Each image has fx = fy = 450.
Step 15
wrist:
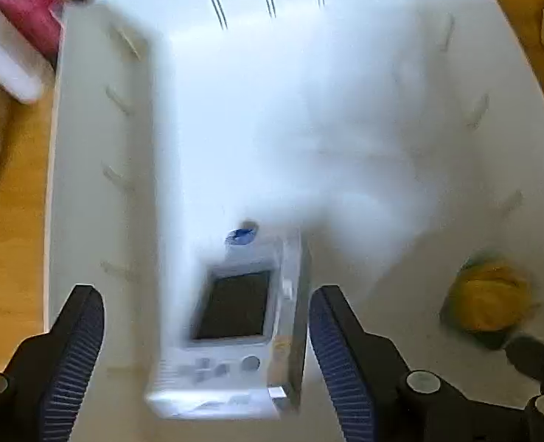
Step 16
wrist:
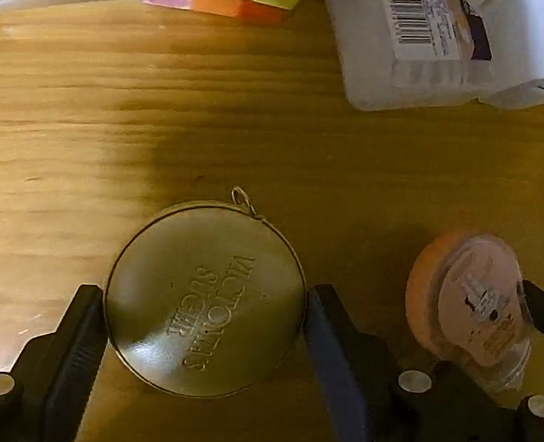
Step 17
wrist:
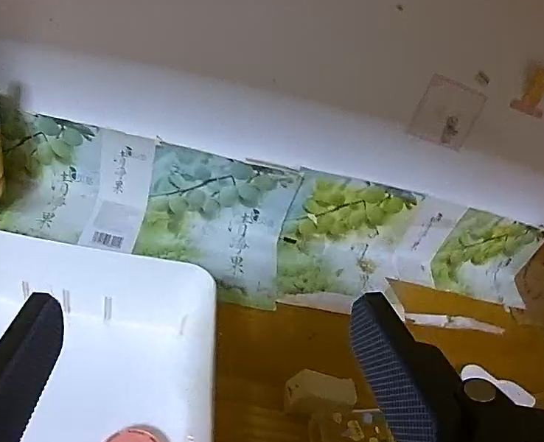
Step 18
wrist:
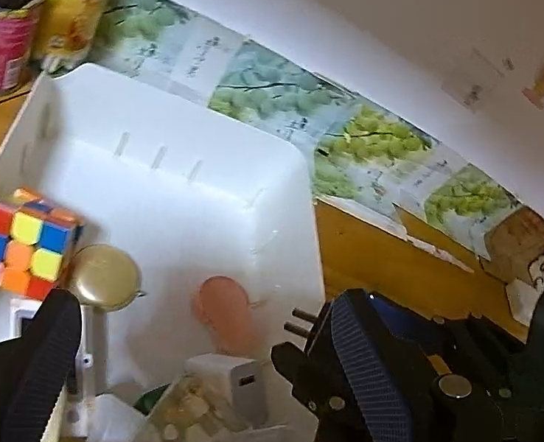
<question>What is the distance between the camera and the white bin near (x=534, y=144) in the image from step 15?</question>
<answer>19.0cm from the camera.</answer>
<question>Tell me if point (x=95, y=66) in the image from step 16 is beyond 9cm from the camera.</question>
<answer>Yes</answer>
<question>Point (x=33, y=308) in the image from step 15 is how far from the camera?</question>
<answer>Approximately 27.4cm.</answer>
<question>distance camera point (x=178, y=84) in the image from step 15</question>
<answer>About 30.1cm from the camera.</answer>
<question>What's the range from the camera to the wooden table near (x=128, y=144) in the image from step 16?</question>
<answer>It's roughly 15.0cm from the lens.</answer>
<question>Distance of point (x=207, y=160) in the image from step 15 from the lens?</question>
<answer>I'd estimate 28.3cm.</answer>
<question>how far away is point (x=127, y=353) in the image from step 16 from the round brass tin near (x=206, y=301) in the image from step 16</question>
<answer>My estimate is 2.5cm.</answer>
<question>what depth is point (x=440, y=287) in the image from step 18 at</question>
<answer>Point (x=440, y=287) in the image from step 18 sits about 57.2cm away.</answer>
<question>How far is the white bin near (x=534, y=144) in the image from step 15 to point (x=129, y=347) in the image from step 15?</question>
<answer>Around 23.7cm, point to point.</answer>
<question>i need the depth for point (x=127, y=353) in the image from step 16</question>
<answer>Looks like 10.8cm.</answer>
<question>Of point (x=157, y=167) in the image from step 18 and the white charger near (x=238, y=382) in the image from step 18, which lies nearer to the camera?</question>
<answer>The white charger near (x=238, y=382) in the image from step 18 is closer.</answer>
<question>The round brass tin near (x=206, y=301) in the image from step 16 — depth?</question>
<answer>Approximately 10.9cm.</answer>
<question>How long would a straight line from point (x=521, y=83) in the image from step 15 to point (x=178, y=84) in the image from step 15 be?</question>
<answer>Around 22.1cm.</answer>
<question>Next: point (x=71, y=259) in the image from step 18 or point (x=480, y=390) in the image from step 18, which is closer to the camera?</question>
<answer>The closer one is point (x=480, y=390) in the image from step 18.</answer>
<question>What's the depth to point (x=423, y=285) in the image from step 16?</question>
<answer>I'd estimate 14.6cm.</answer>
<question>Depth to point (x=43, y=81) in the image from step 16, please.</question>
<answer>Looks like 14.1cm.</answer>
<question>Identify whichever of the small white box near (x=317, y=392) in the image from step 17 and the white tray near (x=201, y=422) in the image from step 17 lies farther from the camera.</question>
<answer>Probably the small white box.</answer>
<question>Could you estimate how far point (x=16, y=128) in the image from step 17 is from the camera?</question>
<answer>42.7cm.</answer>
